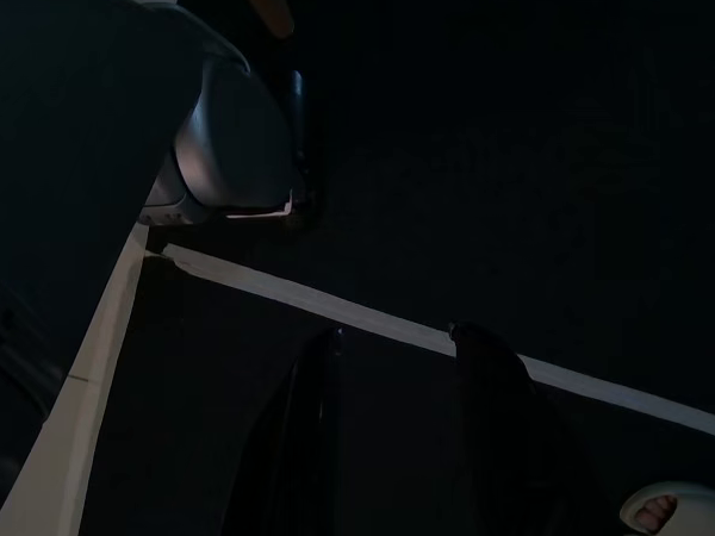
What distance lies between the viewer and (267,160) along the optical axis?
24.2 centimetres

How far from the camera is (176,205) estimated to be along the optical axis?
189 millimetres

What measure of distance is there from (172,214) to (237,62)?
71 millimetres

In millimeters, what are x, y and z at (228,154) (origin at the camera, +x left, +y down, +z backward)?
(53, -47, -197)

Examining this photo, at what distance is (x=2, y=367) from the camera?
7.7cm

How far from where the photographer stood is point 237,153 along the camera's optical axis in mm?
207

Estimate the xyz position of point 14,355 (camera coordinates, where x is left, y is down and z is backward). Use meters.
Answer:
(0.056, 0.014, -0.079)

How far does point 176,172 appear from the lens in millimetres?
180

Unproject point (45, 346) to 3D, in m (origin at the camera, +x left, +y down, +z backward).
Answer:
(0.056, 0.014, -0.086)

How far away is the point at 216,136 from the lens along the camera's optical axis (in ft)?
0.605

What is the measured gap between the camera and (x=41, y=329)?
0.085 m

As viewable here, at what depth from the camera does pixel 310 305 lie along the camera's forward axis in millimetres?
469

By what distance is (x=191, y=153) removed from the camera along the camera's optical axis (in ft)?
0.580
